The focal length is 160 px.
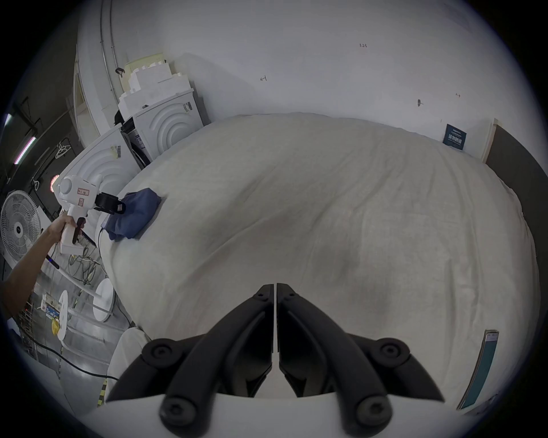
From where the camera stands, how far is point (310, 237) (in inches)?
10.56

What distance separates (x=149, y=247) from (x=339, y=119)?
3.185 feet

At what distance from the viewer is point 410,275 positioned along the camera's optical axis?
0.619 feet

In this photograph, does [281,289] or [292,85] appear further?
[292,85]

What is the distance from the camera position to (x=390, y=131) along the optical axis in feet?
1.877

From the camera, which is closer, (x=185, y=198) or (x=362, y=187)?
(x=362, y=187)

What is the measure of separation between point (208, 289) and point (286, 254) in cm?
14.1

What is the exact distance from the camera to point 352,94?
0.681m

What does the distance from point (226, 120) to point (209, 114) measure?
0.416 meters

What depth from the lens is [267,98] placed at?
921 millimetres

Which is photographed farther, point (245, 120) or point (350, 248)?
point (245, 120)

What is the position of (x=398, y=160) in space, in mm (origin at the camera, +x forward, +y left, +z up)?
(384, -383, 182)

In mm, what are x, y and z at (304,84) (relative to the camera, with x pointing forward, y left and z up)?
(756, -188, 826)

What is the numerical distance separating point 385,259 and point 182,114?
56.54 inches

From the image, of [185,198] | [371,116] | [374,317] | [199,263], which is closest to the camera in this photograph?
[374,317]

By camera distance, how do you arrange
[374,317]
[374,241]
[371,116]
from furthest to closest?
[371,116] → [374,241] → [374,317]

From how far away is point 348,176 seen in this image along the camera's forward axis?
35.8 centimetres

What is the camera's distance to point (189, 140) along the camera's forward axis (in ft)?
2.682

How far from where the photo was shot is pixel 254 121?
31.56 inches

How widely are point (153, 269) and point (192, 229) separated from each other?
0.128 metres

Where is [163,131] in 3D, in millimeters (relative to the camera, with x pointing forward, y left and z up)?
(856, 779, 613)

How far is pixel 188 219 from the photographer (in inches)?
13.86

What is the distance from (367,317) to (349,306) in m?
0.032
